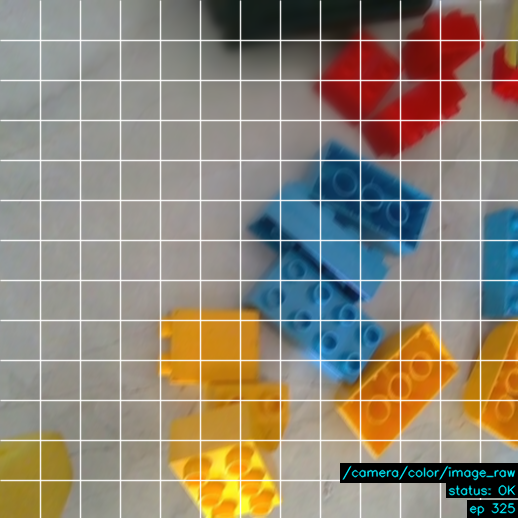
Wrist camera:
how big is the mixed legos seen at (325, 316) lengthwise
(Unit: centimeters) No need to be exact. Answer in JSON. {"answer_cm": 7}
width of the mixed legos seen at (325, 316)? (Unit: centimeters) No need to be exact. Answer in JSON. {"answer_cm": 3}
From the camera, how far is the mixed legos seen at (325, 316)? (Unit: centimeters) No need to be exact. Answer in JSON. {"answer_cm": 22}
